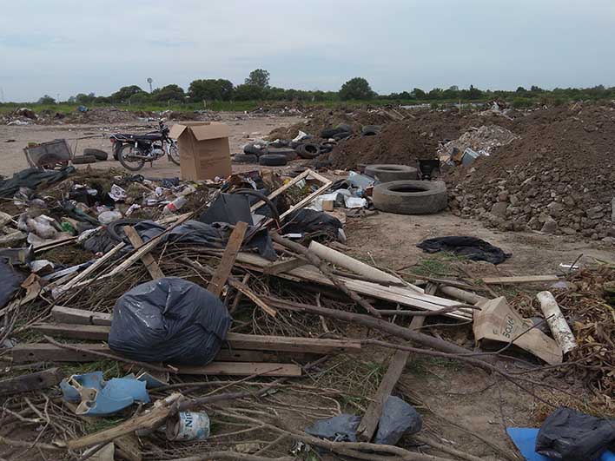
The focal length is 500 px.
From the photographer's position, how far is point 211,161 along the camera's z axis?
9100 millimetres

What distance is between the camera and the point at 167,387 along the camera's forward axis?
296cm

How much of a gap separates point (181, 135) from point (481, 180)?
5.31 metres

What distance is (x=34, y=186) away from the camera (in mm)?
7414

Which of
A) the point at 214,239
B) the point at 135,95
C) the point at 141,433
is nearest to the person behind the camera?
the point at 141,433

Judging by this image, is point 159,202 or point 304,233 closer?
point 304,233

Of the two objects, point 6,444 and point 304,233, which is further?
point 304,233

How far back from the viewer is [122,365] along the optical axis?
3.11 metres

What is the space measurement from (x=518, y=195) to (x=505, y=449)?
17.5 feet

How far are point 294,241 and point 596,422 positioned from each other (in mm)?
2803

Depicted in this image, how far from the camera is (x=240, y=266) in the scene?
4.04 meters

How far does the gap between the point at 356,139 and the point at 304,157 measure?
189 cm

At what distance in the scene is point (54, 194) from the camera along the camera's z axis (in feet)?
22.6

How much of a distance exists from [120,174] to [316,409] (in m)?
6.44

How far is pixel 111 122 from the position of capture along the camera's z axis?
1098 inches

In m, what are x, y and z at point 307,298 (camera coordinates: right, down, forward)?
(0.00, 0.55, 4.03)

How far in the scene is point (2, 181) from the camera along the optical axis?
25.0ft

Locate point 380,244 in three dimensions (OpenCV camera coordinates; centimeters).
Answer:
(88, 17, 604)

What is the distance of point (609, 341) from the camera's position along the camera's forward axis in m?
3.32

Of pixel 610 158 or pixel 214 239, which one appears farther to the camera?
pixel 610 158

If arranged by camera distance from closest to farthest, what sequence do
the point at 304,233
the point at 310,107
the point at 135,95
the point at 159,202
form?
1. the point at 304,233
2. the point at 159,202
3. the point at 310,107
4. the point at 135,95

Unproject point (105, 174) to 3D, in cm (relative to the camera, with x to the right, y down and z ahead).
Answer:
(-330, -92, 811)

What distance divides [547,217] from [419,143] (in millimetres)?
4962
